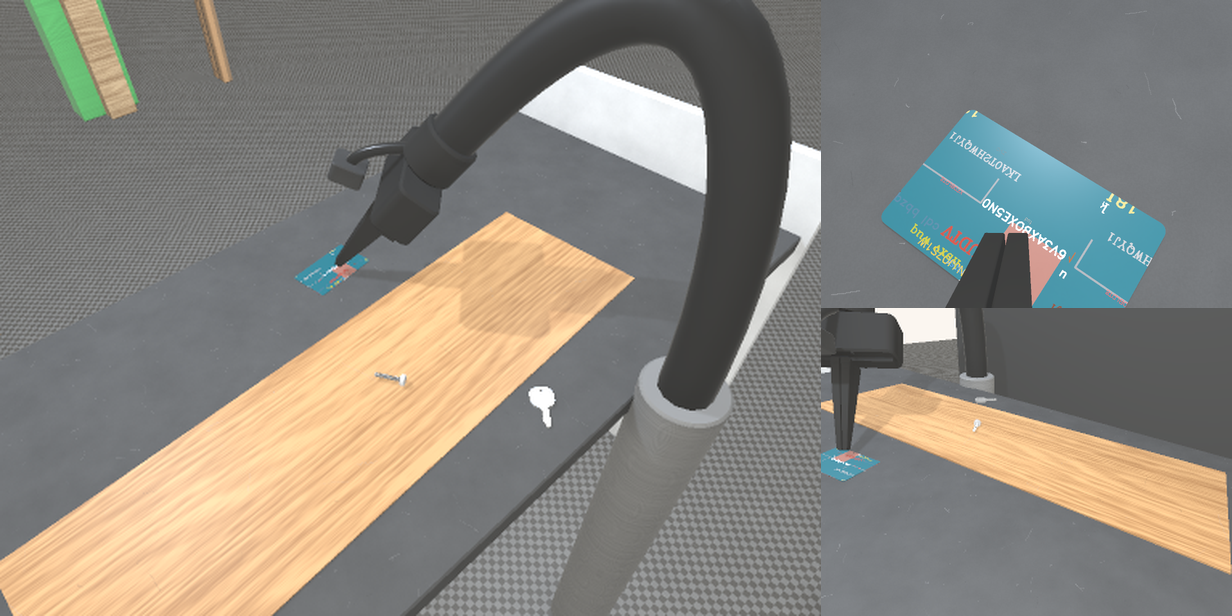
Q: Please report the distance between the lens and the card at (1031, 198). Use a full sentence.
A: The range from the camera to the card at (1031, 198) is 5.3 in.
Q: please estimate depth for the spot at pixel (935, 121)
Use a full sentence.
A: The estimated depth of the spot at pixel (935, 121) from the camera is 5.9 in.
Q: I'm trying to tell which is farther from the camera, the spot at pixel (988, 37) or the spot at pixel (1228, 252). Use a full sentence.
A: Seen from the camera, of the spot at pixel (988, 37) and the spot at pixel (1228, 252) the further one is the spot at pixel (988, 37).
